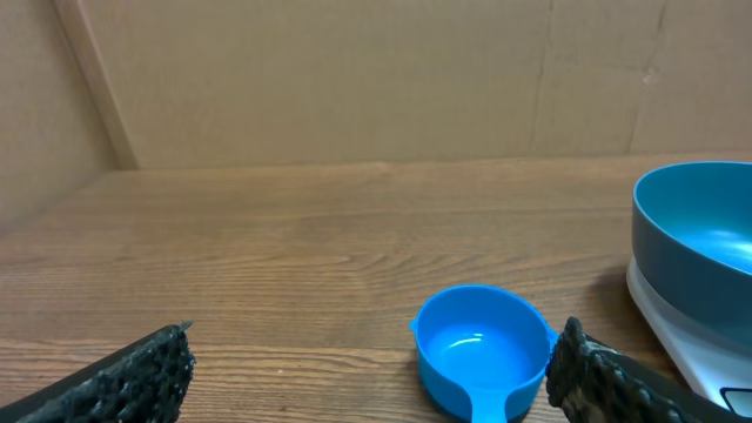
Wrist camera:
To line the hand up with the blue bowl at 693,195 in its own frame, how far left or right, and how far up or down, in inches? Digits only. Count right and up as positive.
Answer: (10.6, -2.2)
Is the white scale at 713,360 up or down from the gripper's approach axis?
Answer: down
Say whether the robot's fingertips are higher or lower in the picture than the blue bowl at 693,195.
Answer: Lower
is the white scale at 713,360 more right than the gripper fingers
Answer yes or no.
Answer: Yes
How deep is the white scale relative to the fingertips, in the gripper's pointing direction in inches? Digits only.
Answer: 4.3
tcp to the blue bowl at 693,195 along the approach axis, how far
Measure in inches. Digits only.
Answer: 8.9
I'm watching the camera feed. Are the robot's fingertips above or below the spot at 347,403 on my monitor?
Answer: Above
